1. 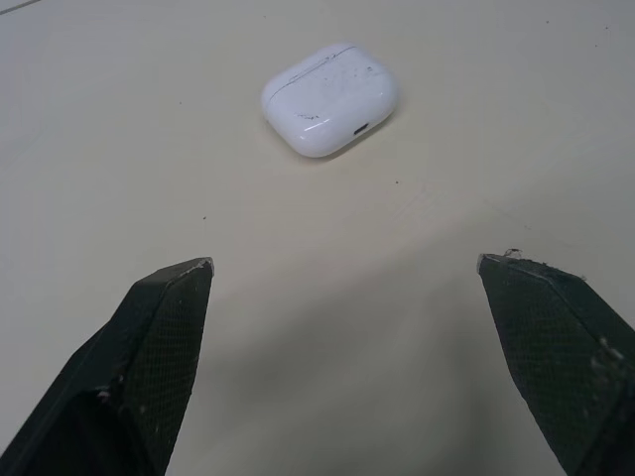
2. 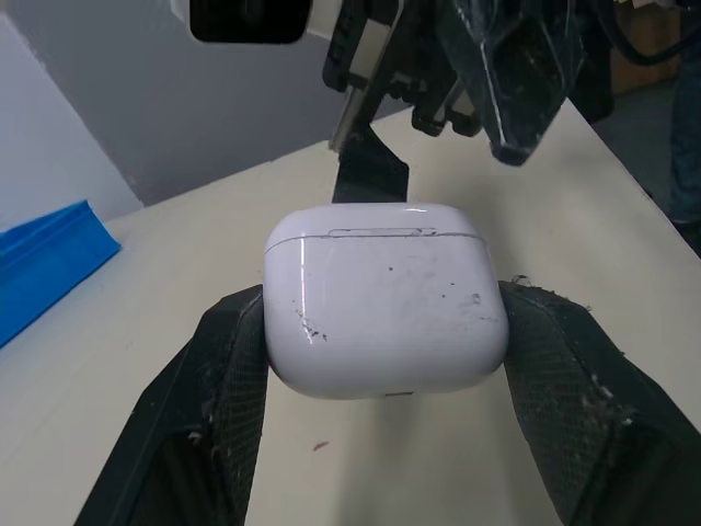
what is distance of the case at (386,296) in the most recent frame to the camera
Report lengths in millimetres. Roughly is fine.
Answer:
84
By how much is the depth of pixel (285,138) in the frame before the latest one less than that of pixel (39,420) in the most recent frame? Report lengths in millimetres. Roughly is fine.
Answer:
149
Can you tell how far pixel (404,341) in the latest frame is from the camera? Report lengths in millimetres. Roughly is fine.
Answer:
80
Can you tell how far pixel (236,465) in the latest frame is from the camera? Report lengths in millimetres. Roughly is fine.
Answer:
67
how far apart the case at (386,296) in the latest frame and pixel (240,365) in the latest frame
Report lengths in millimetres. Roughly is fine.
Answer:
30
